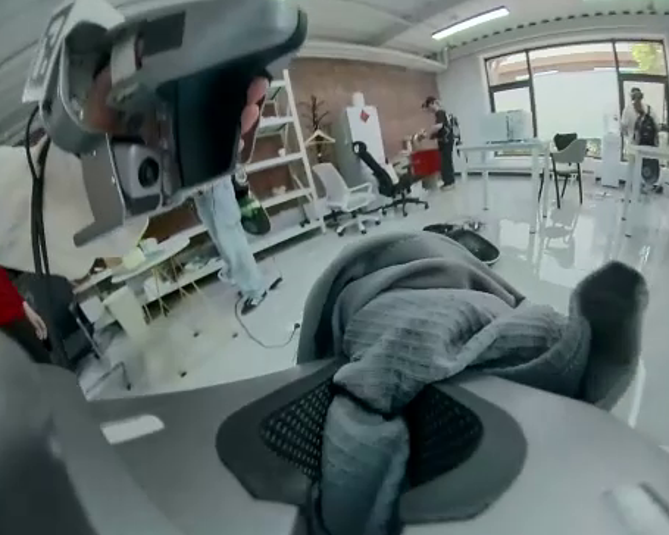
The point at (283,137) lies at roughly 2.83 m from the camera.
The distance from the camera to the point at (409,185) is 2.69 m.
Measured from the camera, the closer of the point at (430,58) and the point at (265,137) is the point at (265,137).
